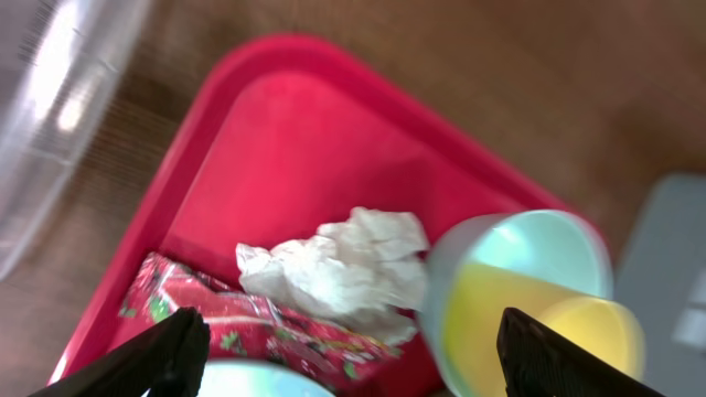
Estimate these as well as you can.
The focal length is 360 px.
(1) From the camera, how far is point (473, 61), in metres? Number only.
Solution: 0.221
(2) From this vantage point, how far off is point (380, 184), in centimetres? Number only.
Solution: 20.9
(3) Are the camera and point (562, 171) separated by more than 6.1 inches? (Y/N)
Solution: Y
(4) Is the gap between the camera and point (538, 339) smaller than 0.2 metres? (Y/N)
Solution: Y
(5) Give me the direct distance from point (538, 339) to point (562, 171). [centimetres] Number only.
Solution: 22.0
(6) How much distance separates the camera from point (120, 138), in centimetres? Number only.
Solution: 16.4
